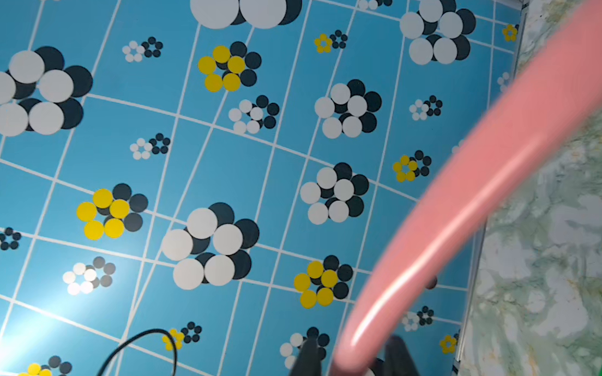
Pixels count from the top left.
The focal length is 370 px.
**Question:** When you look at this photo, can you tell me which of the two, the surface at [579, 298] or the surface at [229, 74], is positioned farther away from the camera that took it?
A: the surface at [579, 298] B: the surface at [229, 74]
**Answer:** B: the surface at [229, 74]

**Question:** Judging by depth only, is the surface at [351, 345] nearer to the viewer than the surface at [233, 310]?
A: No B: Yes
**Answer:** B: Yes

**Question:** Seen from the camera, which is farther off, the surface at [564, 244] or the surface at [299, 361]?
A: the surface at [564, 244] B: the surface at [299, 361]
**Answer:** A: the surface at [564, 244]

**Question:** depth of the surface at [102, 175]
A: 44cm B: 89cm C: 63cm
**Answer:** C: 63cm

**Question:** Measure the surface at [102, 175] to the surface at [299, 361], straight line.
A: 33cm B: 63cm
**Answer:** B: 63cm

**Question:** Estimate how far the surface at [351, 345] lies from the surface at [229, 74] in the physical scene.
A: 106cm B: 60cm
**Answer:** B: 60cm

